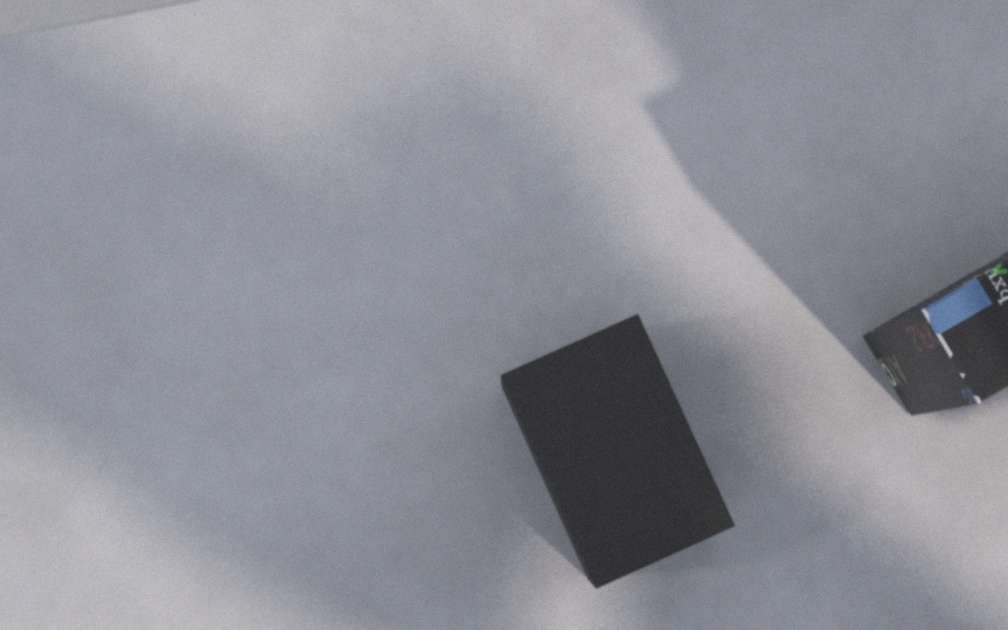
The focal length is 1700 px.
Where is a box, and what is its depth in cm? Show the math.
Position in the image: (616, 451)
Endpoints: (567, 345), (663, 557)
Size in pixels = sqrt((663 - 567)^2 + (557 - 345)^2) = 233 px
Physical size ≈ 6.2 cm
Depth = focal length * physical size / size in pixels = 1700 * 6.2 / 233 = 45.2 cm
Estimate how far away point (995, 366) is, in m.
0.43
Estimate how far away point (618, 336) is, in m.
0.46
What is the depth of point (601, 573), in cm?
45.1
